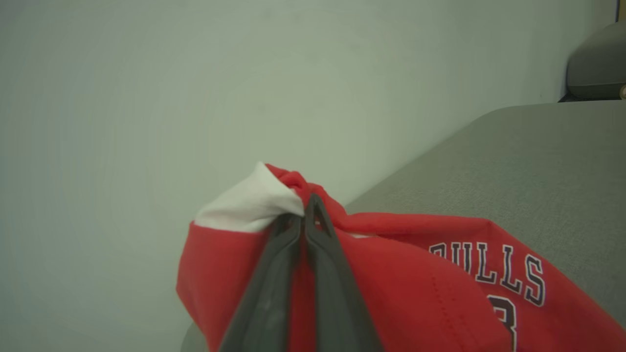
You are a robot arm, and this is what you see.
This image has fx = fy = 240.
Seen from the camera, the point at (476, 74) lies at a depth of 623 mm.
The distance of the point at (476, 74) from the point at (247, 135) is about 626 mm.
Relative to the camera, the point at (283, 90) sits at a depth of 407 mm.
